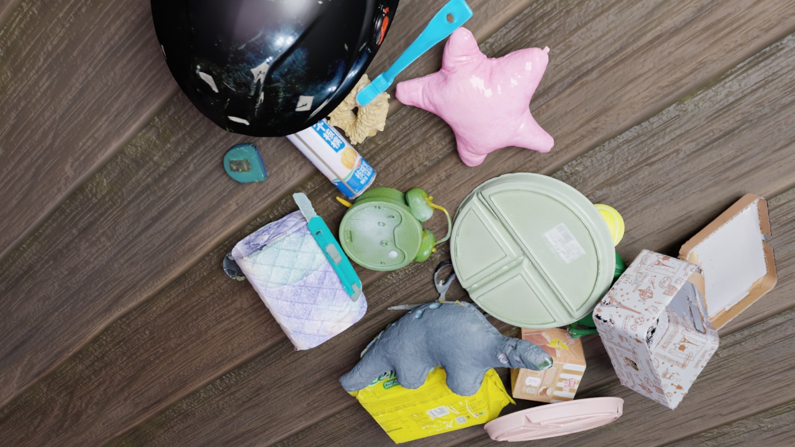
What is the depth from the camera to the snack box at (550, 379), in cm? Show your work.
Edges: (510, 369), (585, 369)
Actual size parallel to the image plane ~ 12.0 cm
Size in the image = 585 - 510 = 75 px
Focal length ~ 570 px
Distance from the camera = focal length * actual size / size in the image = 570 * 12.0 / 75 = 91.2 cm
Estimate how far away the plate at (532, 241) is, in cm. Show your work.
Edges: (449, 250), (615, 250)
Actual size parallel to the image plane ~ 22.5 cm
Size in the image = 615 - 449 = 166 px
Distance from the camera = focal length * actual size / size in the image = 570 * 22.5 / 166 = 77.3 cm
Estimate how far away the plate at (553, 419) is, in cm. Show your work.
Edges: (486, 432), (623, 407)
Actual size parallel to the image plane ~ 22.8 cm
Size in the image = sqrt((623 - 486)**2 + (432 - 407)**2) = 139 px
Distance from the camera = focal length * actual size / size in the image = 570 * 22.8 / 139 = 93.5 cm
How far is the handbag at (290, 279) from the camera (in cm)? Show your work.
Edges: (262, 226), (338, 334)
Actual size parallel to the image plane ~ 19.6 cm
Size in the image = sqrt((338 - 262)**2 + (334 - 226)**2) = 132 px
Distance from the camera = focal length * actual size / size in the image = 570 * 19.6 / 132 = 84.6 cm
